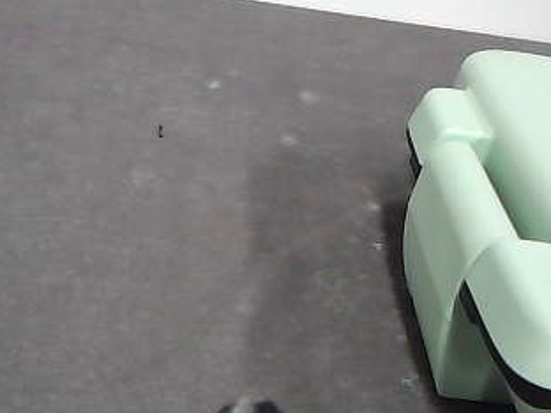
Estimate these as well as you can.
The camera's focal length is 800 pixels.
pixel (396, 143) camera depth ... 498 mm
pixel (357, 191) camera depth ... 438 mm
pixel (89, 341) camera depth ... 302 mm
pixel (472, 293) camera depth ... 266 mm
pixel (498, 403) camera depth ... 307 mm
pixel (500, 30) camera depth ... 729 mm
